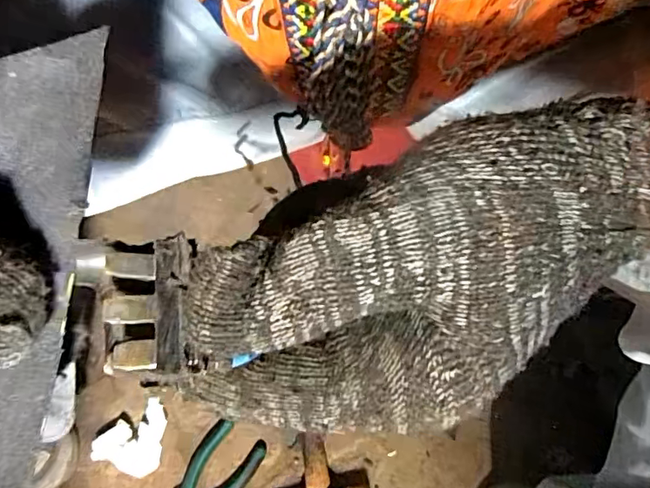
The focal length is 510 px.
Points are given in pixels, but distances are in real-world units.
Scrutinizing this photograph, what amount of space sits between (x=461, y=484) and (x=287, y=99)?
1.473 ft

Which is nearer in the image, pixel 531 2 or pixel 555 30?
pixel 531 2

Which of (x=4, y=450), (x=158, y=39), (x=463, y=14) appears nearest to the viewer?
(x=4, y=450)

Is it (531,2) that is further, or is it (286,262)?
(531,2)

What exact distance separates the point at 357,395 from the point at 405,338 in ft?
0.06

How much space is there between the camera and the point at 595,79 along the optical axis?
1.083 feet

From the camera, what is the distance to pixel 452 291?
11.4 centimetres

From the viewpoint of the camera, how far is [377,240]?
0.11m

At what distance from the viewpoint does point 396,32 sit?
0.25 m

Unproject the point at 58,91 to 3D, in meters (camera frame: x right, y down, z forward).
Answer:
(-0.078, -0.045, 0.150)

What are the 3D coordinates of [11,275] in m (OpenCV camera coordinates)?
(-0.073, 0.007, 0.119)

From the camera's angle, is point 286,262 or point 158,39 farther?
point 158,39

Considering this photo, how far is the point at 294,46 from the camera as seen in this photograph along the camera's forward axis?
0.27 metres

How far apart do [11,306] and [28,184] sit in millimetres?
41

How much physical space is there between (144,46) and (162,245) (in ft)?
0.87

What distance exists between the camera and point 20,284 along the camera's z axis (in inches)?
4.67

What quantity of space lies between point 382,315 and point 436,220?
0.089 feet

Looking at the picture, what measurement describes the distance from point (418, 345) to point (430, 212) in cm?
3.1

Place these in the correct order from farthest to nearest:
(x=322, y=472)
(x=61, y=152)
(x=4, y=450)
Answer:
(x=322, y=472)
(x=61, y=152)
(x=4, y=450)

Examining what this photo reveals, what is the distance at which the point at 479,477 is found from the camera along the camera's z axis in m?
0.56

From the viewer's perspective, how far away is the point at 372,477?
57.4 cm

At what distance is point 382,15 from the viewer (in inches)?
9.42

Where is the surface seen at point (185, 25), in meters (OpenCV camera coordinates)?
(-0.098, -0.153, 0.358)
